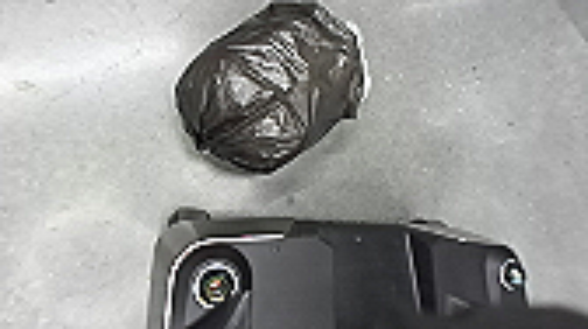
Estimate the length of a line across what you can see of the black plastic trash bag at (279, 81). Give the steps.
Real size ≈ 35.2 cm
Opposite edges: (195, 138), (355, 31)
Apparent size = √((355 - 195)² + (138 - 31)²) = 192 px
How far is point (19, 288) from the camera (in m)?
0.59
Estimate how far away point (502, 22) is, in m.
1.13
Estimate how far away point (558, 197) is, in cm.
118.2
